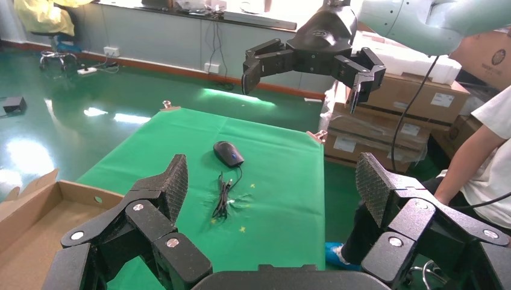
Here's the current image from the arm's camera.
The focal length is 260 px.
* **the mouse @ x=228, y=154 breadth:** 6 centimeters.
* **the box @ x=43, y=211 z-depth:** 52 centimeters.
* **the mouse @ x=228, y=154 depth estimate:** 74 centimeters.
